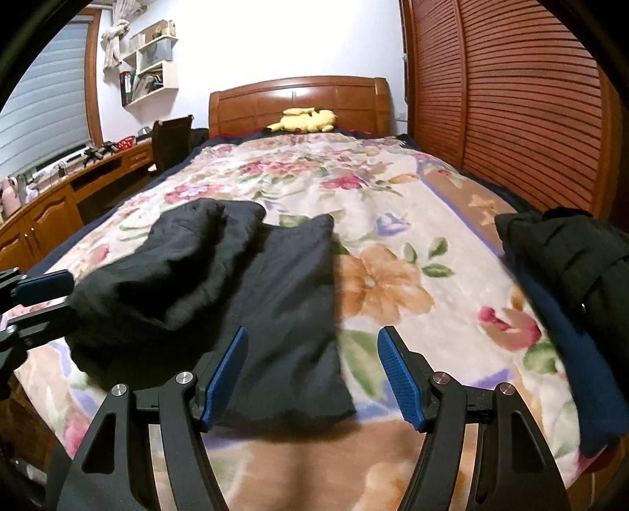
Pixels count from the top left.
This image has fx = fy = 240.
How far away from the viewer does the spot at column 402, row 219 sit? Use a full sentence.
The camera is separated from the spot at column 402, row 219 by 432mm.

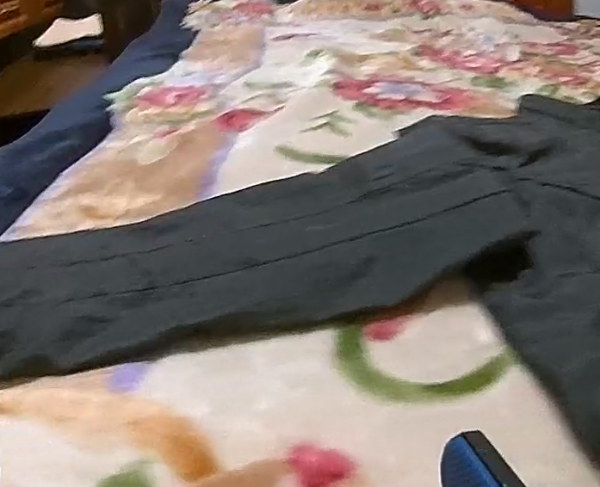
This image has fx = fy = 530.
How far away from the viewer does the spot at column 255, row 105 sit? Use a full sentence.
The camera is separated from the spot at column 255, row 105 by 609mm.

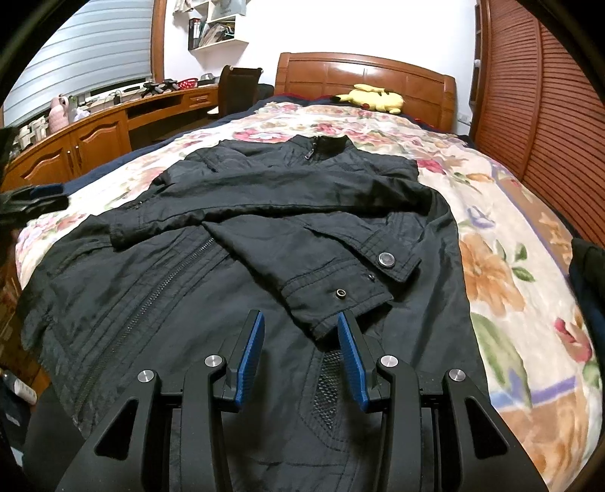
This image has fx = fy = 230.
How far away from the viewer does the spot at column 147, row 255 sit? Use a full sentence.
The camera is separated from the spot at column 147, row 255 by 186mm.

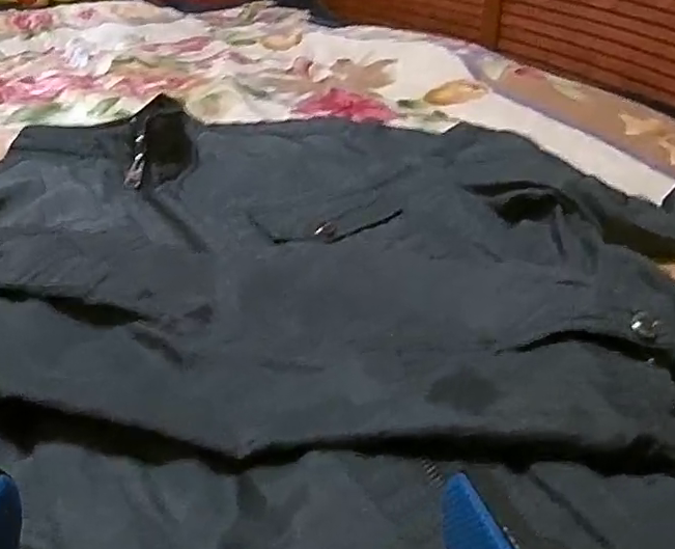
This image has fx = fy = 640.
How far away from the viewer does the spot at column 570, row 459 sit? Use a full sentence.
The camera is separated from the spot at column 570, row 459 by 220mm.

